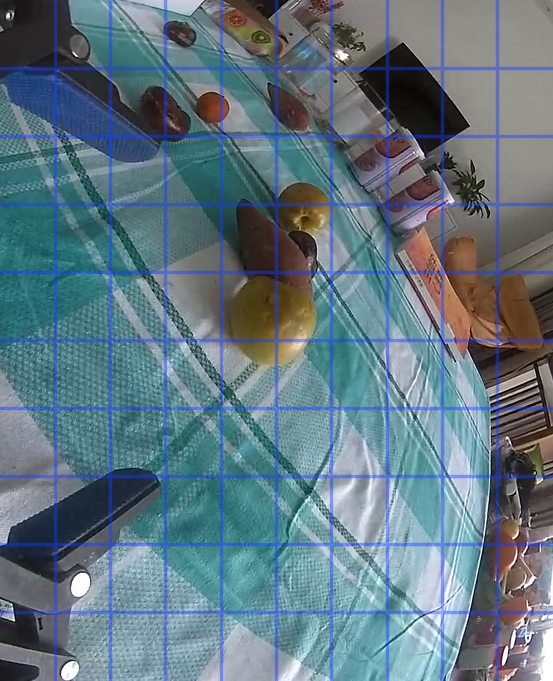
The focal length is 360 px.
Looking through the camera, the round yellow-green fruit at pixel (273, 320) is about 0.195 meters away.
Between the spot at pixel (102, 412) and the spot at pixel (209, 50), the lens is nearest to the spot at pixel (102, 412).
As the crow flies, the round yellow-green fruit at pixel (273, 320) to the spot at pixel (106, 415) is 0.099 meters.
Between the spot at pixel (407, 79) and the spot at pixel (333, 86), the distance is 2.479 meters.
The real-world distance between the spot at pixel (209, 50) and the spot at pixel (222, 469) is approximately 0.508 meters.
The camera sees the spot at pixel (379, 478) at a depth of 0.278 meters.
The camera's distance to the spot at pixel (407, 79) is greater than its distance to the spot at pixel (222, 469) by 1.978 meters.
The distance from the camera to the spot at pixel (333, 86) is 0.503 meters.
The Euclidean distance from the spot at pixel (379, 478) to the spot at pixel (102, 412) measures 0.225 meters.
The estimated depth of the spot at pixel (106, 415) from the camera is 0.146 meters.
